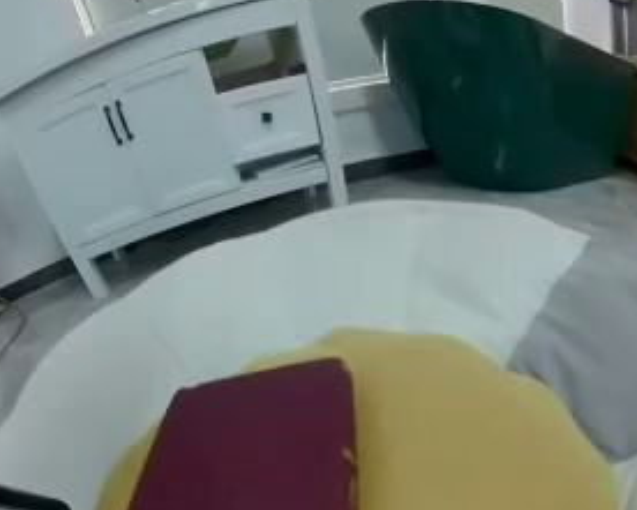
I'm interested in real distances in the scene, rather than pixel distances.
- Calculate the distance from the spot at pixel (x=116, y=231) to the spot at pixel (x=474, y=351).
- 1.100 metres.
- Tell me the distance from the camera to the spot at pixel (x=483, y=326).
- 0.345 metres.
- How far into the scene is the spot at pixel (x=190, y=455), counting from the camera?
- 0.193 metres.
- What's the camera depth reading for the spot at pixel (x=425, y=243)?
- 0.500 metres.
